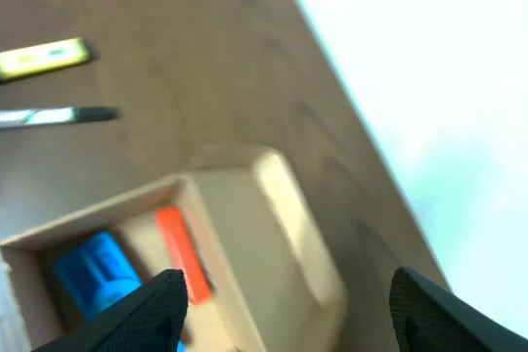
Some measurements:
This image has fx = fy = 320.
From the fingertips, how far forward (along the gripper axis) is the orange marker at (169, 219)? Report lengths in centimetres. 20.9 centimetres
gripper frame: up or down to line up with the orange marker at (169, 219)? down
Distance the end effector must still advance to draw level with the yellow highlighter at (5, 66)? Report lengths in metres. 0.258 metres
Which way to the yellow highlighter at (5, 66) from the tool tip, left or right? left
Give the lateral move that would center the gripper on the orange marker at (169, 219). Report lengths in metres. left 0.122 metres
